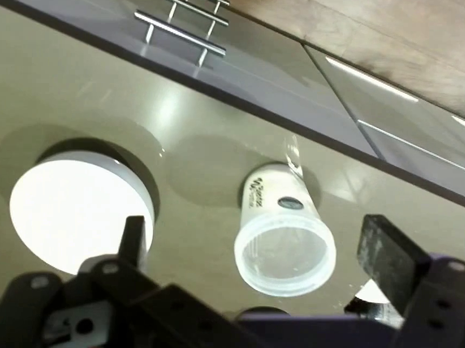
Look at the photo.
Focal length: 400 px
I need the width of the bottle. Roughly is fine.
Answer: 86 millimeters
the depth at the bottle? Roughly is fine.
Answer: 376 millimeters
